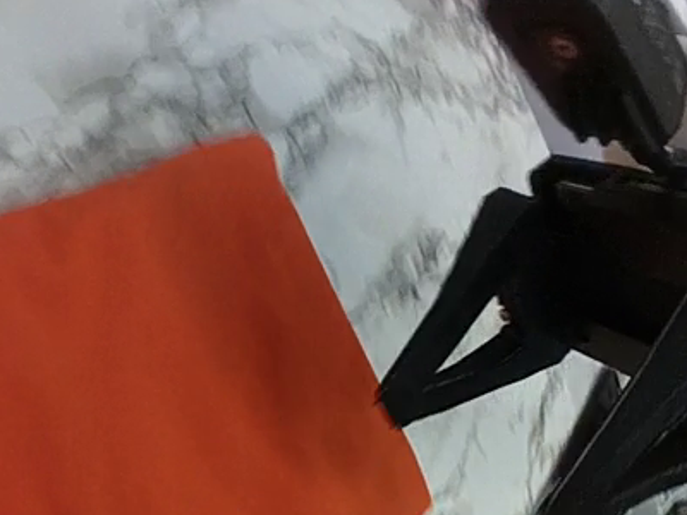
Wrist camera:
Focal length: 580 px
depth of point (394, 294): 13.3 inches
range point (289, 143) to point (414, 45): 8.1 inches
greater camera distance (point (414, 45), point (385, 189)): point (414, 45)
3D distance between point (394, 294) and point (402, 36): 9.0 inches
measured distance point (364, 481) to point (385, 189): 7.1 inches
